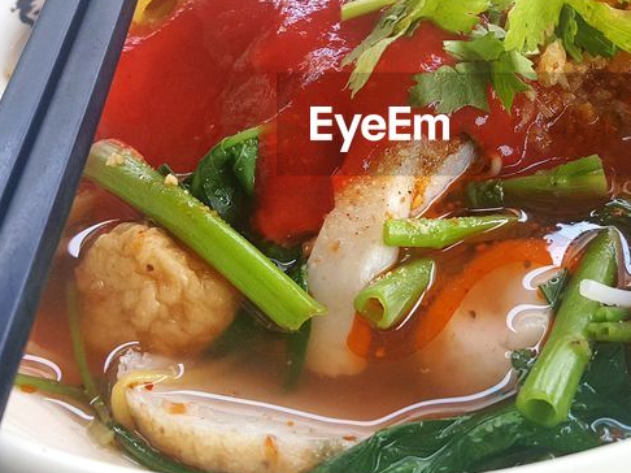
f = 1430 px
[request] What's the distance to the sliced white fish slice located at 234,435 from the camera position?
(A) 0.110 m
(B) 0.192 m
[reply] (B)
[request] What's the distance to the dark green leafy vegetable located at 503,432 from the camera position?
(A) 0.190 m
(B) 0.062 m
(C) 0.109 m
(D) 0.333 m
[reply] (A)
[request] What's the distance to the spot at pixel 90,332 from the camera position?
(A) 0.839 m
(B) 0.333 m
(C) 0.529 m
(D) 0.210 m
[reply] (D)
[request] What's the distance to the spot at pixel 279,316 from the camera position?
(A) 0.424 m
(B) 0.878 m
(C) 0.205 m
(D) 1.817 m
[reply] (C)
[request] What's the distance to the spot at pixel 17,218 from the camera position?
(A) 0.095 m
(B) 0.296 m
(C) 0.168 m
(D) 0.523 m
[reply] (C)
